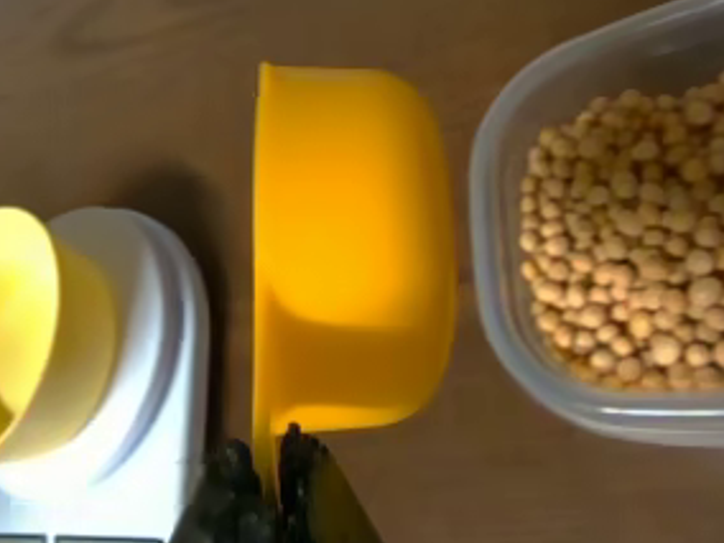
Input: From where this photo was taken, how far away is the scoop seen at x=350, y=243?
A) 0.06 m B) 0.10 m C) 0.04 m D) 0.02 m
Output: B
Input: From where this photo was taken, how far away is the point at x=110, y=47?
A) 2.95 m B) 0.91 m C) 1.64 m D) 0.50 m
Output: D
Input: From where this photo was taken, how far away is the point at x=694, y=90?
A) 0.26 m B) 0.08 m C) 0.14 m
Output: A
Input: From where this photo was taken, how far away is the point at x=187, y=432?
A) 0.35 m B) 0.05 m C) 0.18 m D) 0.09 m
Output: A
